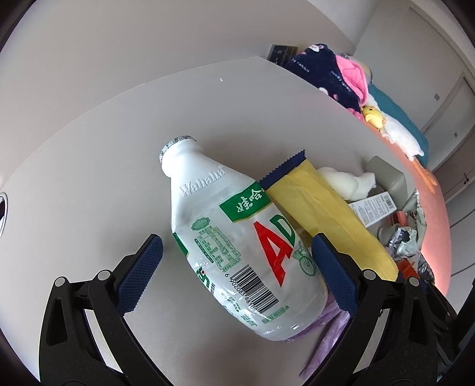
need width of the white AD milk bottle at x=237, y=237
a. 13 cm b. 6 cm c. 28 cm
-> b. 6 cm
Camera-to-grey table at x=119, y=148 range?
a. 25 cm b. 8 cm c. 14 cm d. 45 cm
-> c. 14 cm
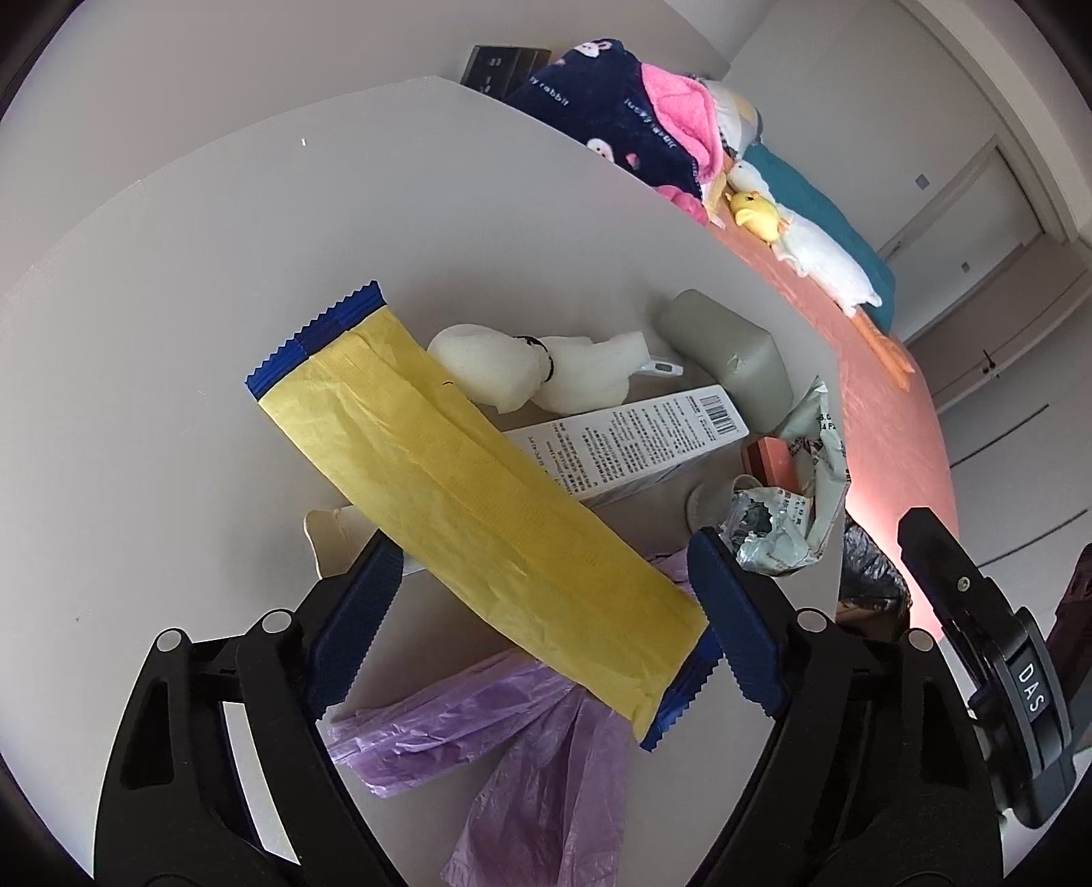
Camera-to-table at x=205, y=273 range?
a. 18 cm b. 13 cm
-> b. 13 cm
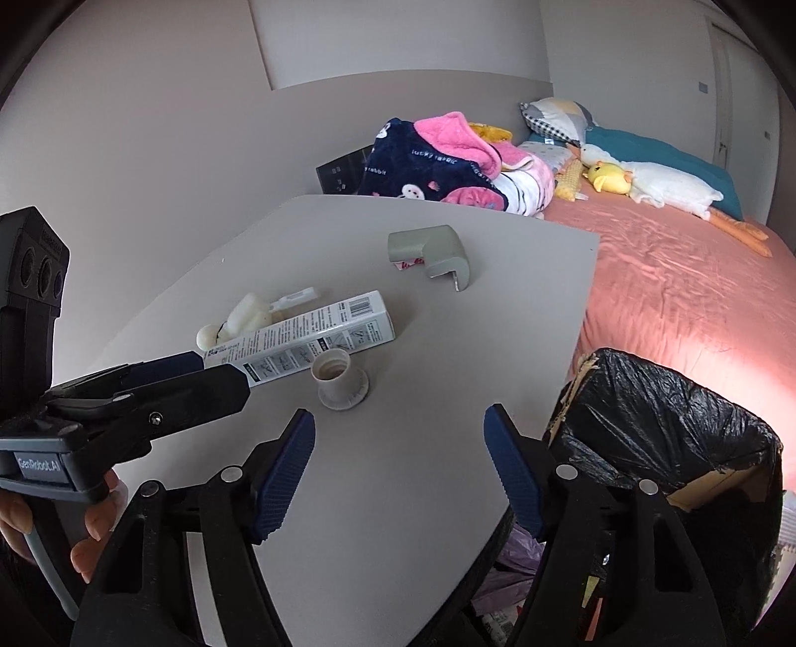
Camera-to-white cap at x=341, y=378 range?
a. 9 cm b. 16 cm
-> b. 16 cm
